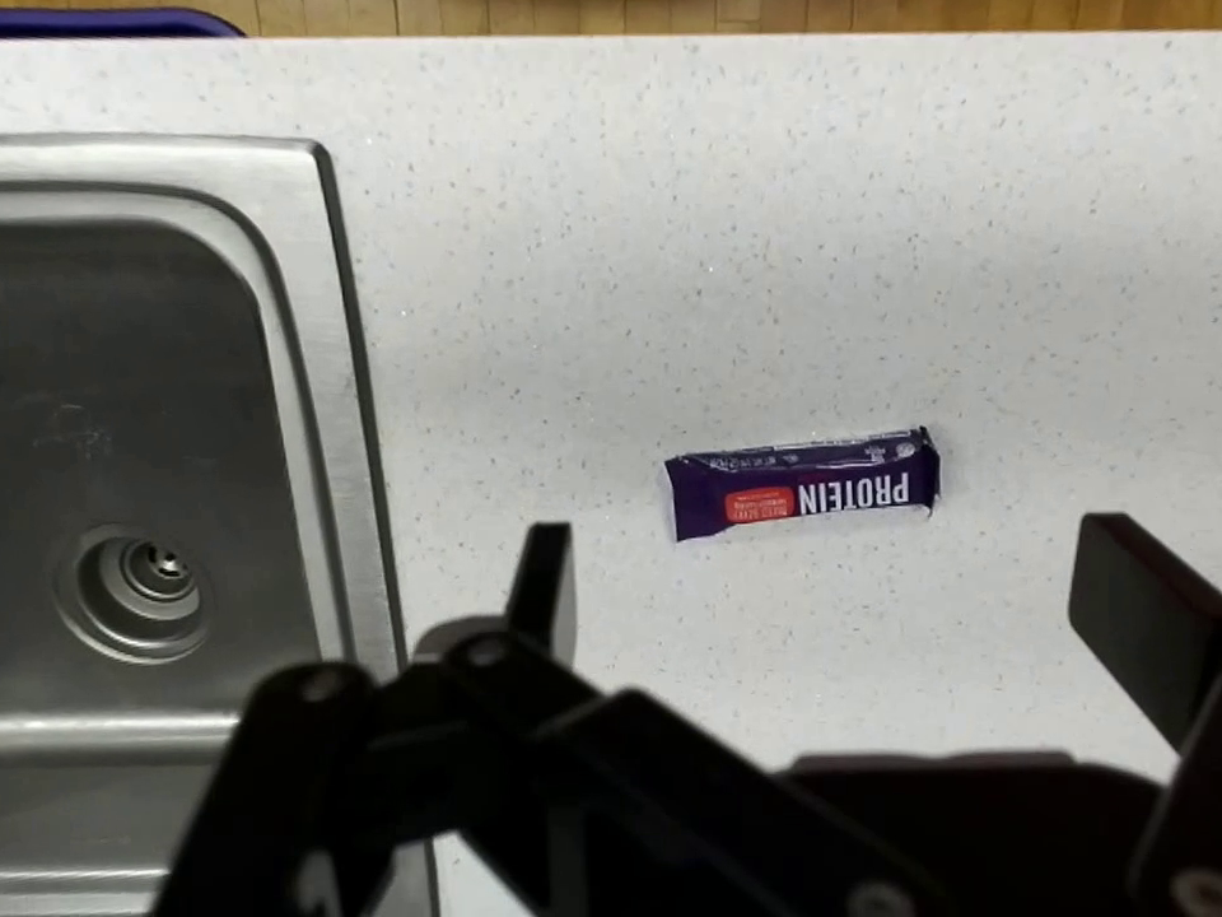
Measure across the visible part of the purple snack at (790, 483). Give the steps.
True size ≈ 13.7 cm
Endpoints: (674, 498), (938, 465)
Size in the image = √((938 − 674)² + (498 − 465)²) = 266 px
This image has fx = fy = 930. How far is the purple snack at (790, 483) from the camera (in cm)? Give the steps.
Depth = focal length × true size ÷ size in the image = 930 × 13.7 ÷ 266 = 47.9 cm
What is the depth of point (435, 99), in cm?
41.8
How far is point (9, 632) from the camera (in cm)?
67.6
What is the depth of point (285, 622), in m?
0.676
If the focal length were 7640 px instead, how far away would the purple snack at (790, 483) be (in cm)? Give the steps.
Depth = focal length × true size ÷ size in the image = 7640 × 13.7 ÷ 266 = 393.5 cm
